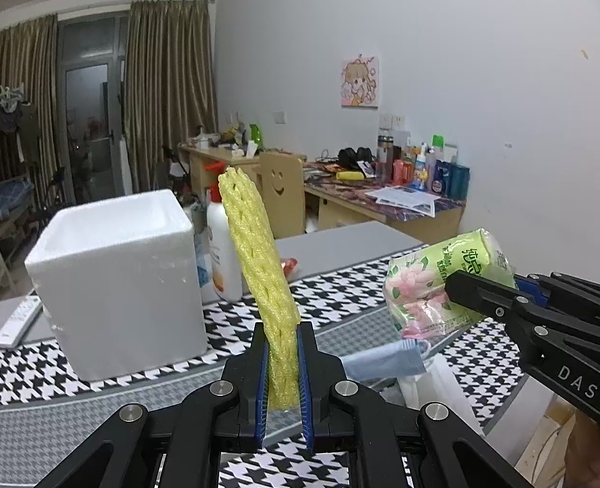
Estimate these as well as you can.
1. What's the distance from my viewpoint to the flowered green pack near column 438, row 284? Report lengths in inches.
~6.1 inches.
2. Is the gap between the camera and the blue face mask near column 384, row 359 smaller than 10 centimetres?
No.
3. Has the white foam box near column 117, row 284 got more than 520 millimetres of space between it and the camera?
No.
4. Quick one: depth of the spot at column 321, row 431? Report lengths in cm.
~6.7 centimetres.
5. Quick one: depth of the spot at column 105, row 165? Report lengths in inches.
~122.8 inches.
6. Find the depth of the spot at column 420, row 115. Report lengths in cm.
~125.8 centimetres.
